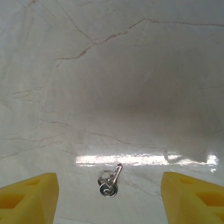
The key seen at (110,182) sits 0.06 m from the gripper's fingertips.
